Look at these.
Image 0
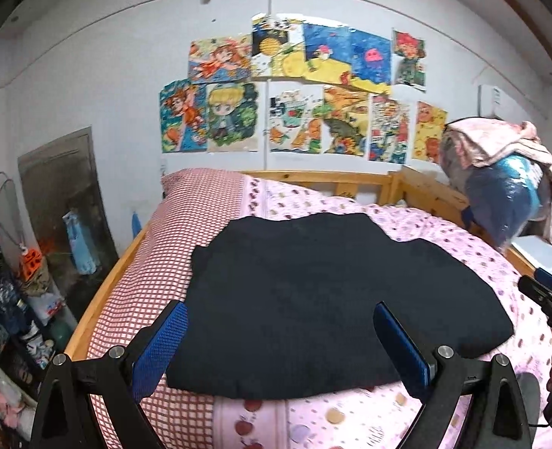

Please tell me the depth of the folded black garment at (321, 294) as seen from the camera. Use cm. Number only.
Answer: 20.8
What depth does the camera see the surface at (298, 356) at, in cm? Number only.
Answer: 16.0
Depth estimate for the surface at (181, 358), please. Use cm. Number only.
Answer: 14.2
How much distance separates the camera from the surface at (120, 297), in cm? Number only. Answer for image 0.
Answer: 32.4
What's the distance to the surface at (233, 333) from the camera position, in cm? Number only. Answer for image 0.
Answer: 16.8
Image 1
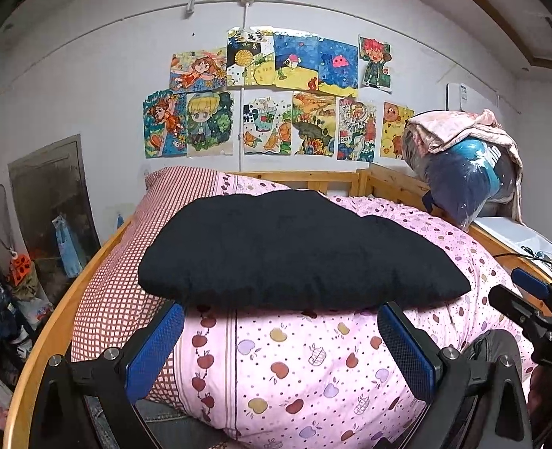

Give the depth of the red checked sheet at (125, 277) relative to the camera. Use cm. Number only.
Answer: 33.3
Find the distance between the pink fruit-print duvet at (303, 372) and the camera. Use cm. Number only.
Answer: 21.3
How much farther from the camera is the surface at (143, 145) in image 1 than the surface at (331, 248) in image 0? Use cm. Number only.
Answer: 82.5
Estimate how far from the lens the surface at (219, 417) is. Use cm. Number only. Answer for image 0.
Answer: 16.8
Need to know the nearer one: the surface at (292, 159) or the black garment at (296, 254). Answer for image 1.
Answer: black garment at (296, 254)
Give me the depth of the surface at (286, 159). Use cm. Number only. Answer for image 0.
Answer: 116.0
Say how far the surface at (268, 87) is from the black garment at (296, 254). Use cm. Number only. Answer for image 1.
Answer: 113.9
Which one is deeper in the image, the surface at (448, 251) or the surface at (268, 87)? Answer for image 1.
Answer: surface at (268, 87)
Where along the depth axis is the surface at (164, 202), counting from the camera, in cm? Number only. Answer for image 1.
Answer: 55.1
